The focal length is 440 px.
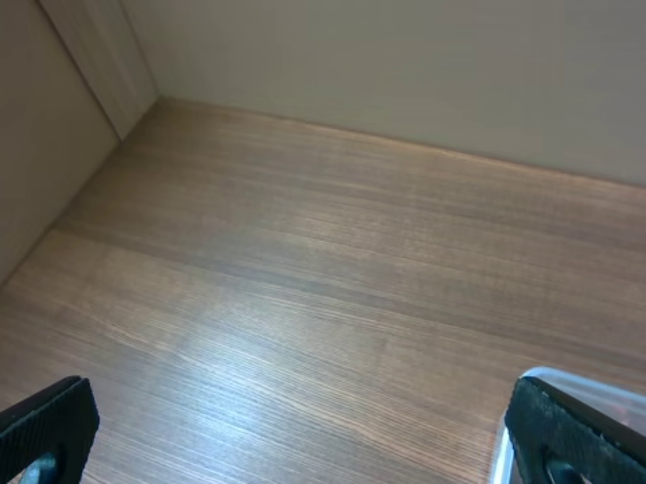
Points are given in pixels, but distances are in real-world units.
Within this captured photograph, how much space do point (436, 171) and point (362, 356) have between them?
262mm

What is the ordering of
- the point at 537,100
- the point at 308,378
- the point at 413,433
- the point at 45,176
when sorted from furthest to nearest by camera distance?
the point at 45,176, the point at 537,100, the point at 308,378, the point at 413,433

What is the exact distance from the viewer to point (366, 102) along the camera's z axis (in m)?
0.568

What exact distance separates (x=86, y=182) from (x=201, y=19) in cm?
27.4

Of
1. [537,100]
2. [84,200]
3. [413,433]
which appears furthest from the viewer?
[84,200]

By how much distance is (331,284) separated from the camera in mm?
486

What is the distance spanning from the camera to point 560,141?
1.690 ft

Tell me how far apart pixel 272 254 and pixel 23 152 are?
0.320m

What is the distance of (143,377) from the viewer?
444 mm

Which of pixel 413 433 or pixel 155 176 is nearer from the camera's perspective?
pixel 413 433

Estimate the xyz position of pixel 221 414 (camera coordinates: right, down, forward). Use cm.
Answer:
(-9.9, 16.7, 41.8)

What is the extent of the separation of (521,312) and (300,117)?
389mm

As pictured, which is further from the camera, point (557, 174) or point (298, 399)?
point (557, 174)

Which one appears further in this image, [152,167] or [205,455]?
[152,167]

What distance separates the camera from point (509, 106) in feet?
1.643

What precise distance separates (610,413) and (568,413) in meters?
0.398

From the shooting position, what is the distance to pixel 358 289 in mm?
480

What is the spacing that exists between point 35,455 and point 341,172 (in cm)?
52.5

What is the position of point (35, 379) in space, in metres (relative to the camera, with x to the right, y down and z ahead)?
(-0.308, 0.148, 0.452)

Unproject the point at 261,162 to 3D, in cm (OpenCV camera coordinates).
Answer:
(-8.5, -11.0, 59.9)

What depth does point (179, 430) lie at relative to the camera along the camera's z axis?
412 millimetres

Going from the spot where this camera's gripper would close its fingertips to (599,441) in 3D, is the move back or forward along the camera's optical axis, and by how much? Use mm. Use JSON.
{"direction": "back", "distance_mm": 26}

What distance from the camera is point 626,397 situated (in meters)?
0.398

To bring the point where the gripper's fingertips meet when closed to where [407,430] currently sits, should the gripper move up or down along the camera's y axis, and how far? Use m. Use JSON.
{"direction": "down", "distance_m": 0.137}

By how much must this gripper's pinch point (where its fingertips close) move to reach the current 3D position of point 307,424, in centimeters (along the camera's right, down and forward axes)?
(-1.0, 13.7, 31.2)

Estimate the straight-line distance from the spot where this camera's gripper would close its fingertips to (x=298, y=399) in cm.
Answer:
34.7

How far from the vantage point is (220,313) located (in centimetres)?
47.7
